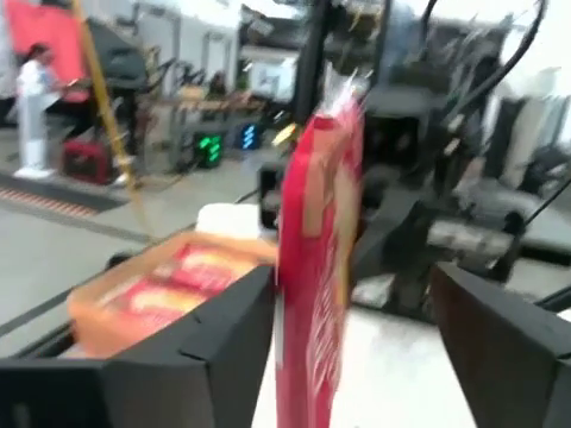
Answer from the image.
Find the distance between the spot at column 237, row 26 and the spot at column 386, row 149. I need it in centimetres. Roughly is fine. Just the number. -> 568
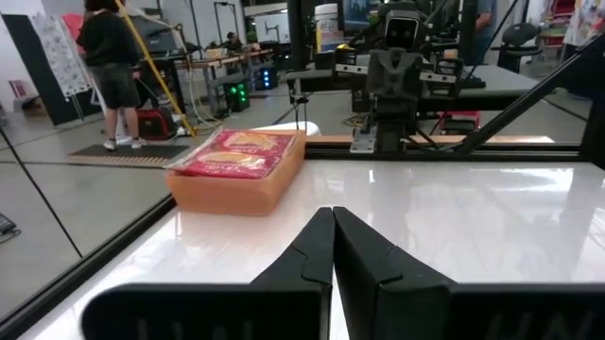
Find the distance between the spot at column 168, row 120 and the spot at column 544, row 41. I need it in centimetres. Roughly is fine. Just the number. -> 557
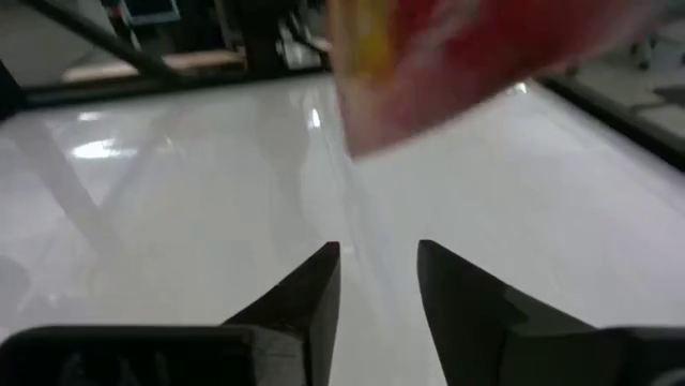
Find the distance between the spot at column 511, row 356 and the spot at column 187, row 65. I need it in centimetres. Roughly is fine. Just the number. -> 59
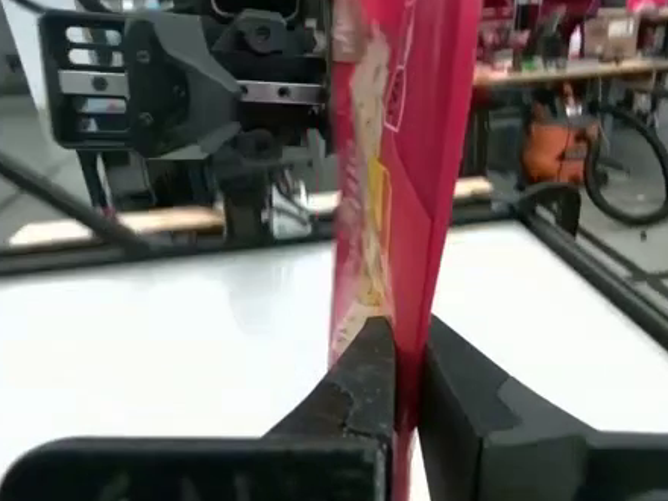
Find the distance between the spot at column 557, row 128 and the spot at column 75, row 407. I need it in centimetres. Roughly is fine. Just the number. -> 285
